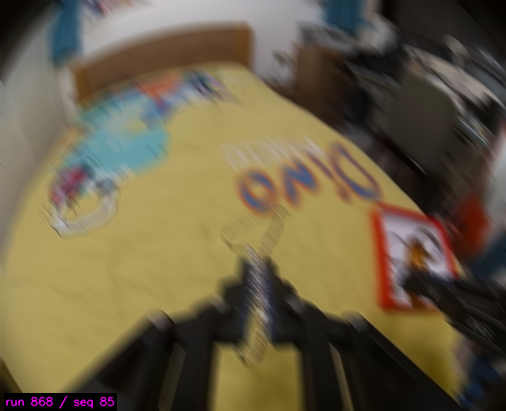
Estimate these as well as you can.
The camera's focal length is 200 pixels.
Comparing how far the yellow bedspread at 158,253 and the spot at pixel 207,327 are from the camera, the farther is the yellow bedspread at 158,253.
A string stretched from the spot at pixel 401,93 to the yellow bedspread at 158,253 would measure 119 centimetres.
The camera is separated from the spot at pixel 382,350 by 5 centimetres.
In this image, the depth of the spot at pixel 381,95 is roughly 127 centimetres.
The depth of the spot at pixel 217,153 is 49 centimetres.
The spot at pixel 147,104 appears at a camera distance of 82 centimetres.
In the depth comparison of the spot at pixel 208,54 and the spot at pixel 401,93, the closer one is the spot at pixel 401,93.
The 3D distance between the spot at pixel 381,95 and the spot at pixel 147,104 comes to 187 centimetres.
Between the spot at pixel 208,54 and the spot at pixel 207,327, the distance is 177 centimetres.
